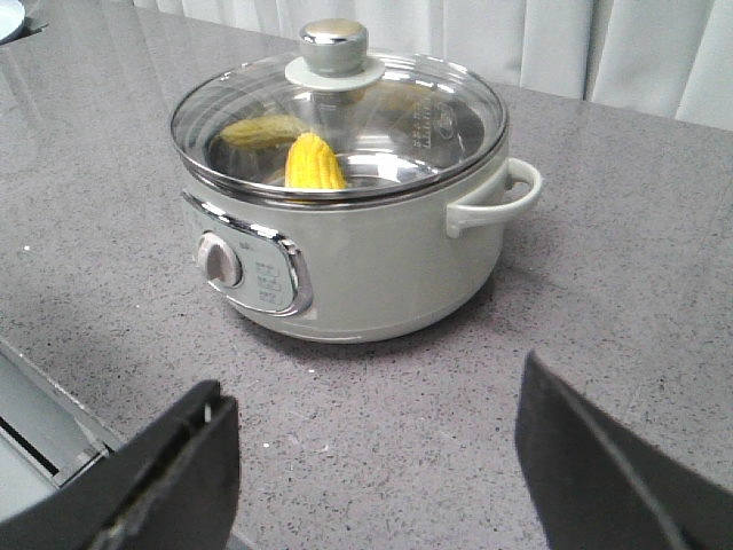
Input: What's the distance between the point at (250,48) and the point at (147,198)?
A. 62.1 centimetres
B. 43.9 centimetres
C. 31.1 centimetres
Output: B.
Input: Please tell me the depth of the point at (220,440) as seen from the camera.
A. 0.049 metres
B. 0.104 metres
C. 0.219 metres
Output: B.
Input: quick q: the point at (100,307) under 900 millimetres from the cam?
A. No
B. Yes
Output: B.
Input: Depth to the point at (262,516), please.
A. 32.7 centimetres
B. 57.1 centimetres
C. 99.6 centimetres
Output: A.
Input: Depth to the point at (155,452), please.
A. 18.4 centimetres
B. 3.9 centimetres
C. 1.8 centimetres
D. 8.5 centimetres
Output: D.
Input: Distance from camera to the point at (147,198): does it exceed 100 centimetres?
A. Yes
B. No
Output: B.
